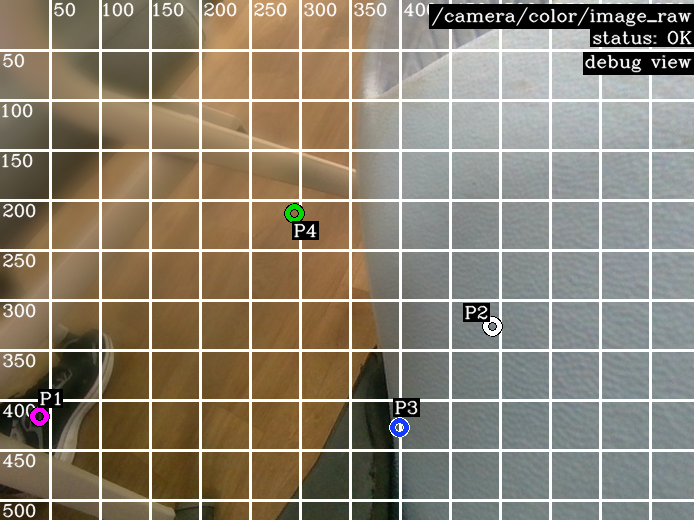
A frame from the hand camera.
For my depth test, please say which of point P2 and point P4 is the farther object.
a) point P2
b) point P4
b
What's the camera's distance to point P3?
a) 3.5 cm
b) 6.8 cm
b
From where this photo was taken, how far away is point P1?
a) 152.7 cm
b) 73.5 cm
b
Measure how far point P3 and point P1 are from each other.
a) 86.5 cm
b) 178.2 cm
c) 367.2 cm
a
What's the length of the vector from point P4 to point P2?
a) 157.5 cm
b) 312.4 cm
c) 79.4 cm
c
